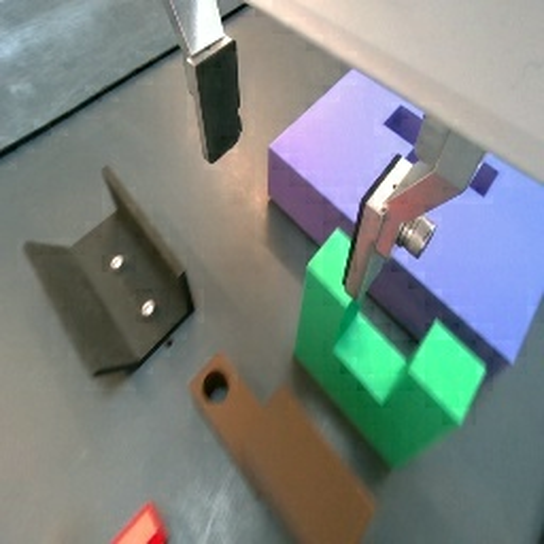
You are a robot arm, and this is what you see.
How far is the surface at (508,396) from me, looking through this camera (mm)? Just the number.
269

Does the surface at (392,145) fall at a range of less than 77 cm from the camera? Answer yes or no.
Yes.

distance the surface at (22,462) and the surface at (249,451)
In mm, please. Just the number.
199

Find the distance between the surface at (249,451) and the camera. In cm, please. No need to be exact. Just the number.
15

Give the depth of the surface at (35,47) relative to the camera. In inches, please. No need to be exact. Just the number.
15

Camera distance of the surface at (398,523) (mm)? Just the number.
231

